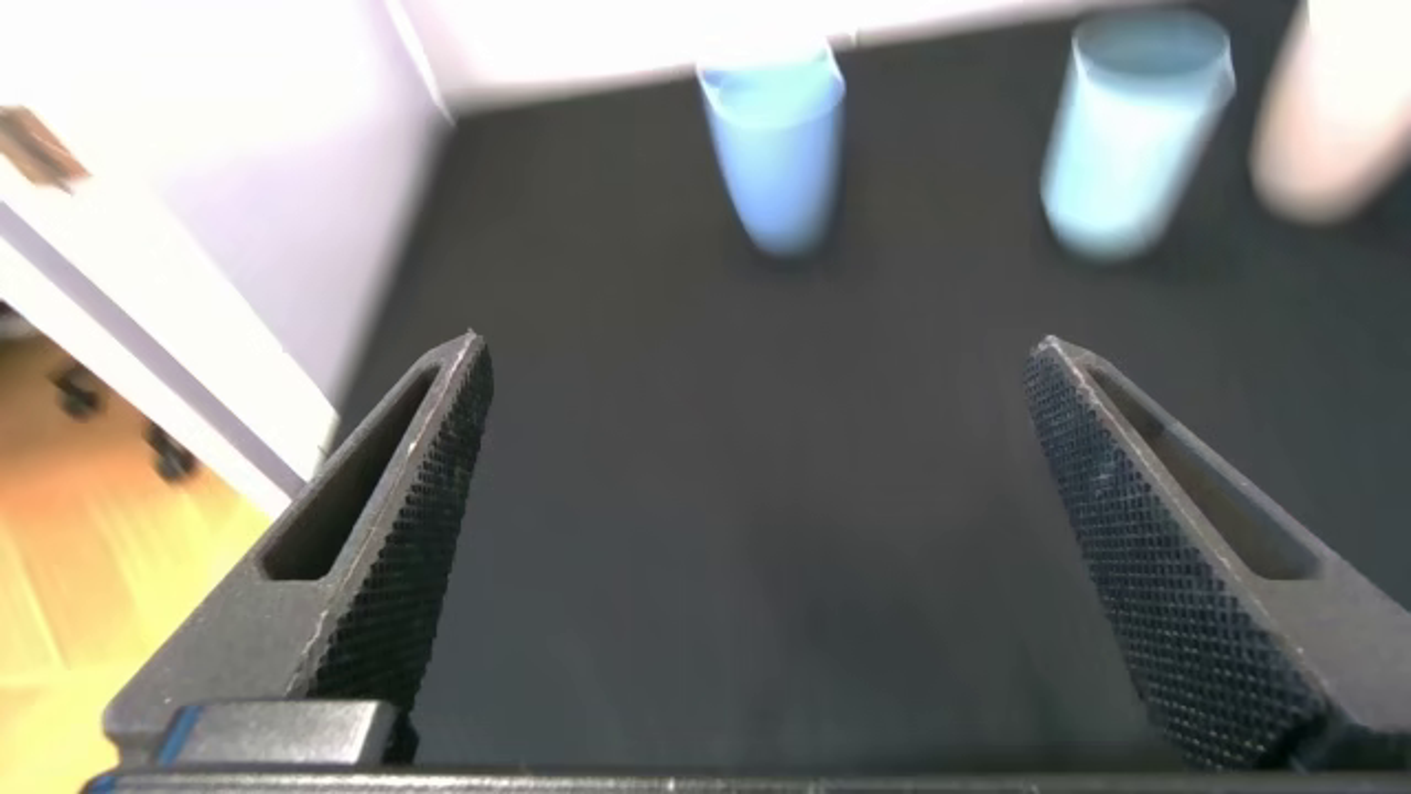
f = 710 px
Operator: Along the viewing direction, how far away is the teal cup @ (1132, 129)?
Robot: about 36.0 centimetres
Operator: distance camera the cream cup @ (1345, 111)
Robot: about 36.3 centimetres
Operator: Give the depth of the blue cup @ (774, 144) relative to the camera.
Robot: about 40.2 centimetres
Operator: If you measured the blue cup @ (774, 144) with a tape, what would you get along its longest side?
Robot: about 12.8 centimetres
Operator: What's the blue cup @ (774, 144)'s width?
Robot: about 7.2 centimetres
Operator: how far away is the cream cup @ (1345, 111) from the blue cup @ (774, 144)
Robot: about 29.2 centimetres
